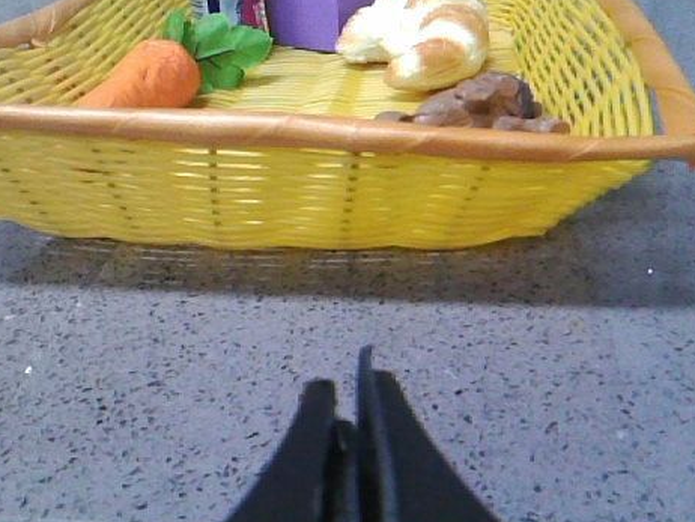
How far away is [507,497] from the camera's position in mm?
196

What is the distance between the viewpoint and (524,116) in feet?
1.093

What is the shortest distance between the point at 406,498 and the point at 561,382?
163 mm

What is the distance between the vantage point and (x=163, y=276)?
11.15 inches

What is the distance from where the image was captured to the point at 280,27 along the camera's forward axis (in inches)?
19.92

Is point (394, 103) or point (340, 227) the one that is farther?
point (394, 103)

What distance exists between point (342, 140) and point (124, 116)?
0.221ft

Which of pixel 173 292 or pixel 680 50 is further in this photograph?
pixel 680 50

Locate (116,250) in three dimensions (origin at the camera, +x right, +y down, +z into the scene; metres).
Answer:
(-0.093, -0.004, 0.299)

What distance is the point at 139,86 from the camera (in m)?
0.360

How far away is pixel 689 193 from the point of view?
335 millimetres

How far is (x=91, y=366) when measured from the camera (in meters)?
0.240

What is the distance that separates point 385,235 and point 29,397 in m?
0.128

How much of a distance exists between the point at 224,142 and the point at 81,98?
18.2cm

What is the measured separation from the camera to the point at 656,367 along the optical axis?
0.237 m

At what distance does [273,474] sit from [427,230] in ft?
0.610

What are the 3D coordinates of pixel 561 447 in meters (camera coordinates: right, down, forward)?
(0.059, 0.052, 0.210)

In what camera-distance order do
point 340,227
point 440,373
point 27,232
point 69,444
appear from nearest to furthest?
1. point 69,444
2. point 440,373
3. point 340,227
4. point 27,232

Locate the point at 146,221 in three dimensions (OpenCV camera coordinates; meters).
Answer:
(-0.073, -0.014, 0.269)

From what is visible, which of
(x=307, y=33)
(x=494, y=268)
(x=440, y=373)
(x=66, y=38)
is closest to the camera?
(x=440, y=373)

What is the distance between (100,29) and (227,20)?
73 mm

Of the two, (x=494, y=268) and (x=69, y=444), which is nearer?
(x=69, y=444)

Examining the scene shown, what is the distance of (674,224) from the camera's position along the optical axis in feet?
1.022
